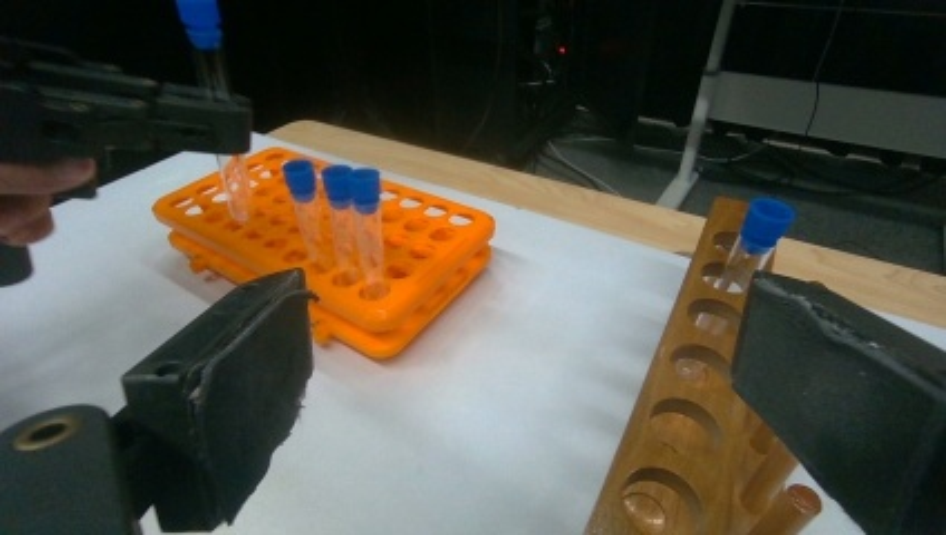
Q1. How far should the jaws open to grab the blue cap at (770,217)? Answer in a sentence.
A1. The true width of the blue cap at (770,217) is 0.5 inches.

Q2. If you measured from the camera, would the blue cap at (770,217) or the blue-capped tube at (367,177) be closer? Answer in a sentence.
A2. Of the two, the blue cap at (770,217) and the blue-capped tube at (367,177), the one nearest the camera is the blue cap.

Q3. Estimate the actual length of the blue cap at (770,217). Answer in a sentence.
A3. Measured end to end, the blue cap at (770,217) is approximately 0.9 inches.

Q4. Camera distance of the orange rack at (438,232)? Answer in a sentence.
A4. From where the picture was taken, the orange rack at (438,232) is about 13.0 inches away.

